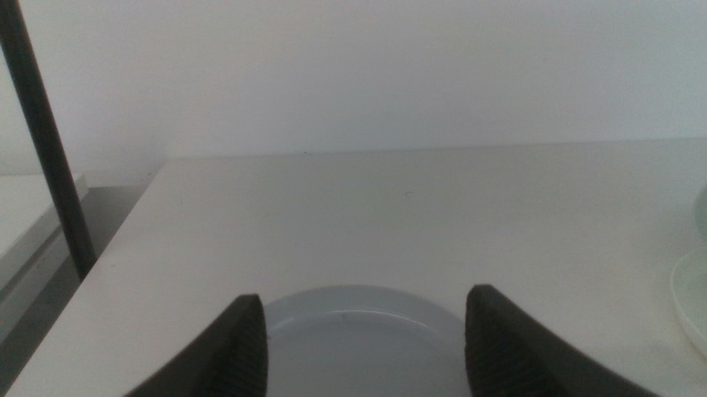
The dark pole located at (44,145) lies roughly 378 mm from the fingertips.
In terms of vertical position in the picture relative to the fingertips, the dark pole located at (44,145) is further up.
